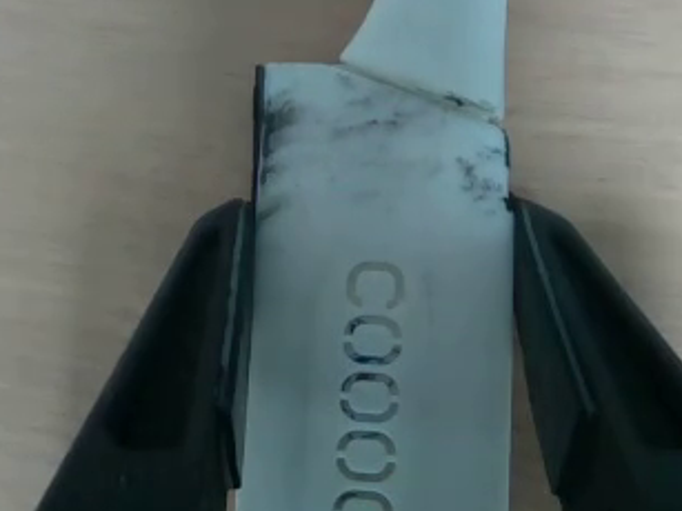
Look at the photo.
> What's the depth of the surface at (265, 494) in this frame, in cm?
11.2 centimetres.
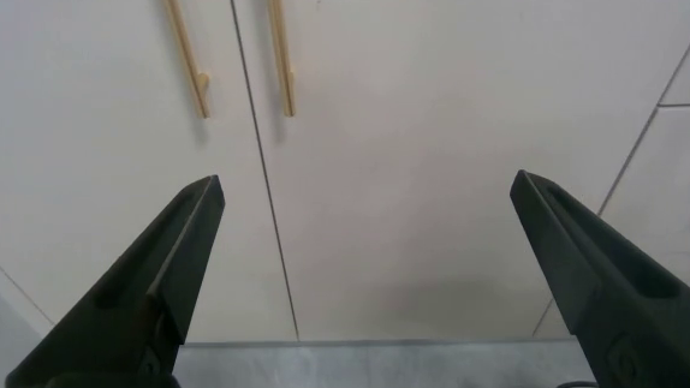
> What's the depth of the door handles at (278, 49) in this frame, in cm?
31.5 centimetres.
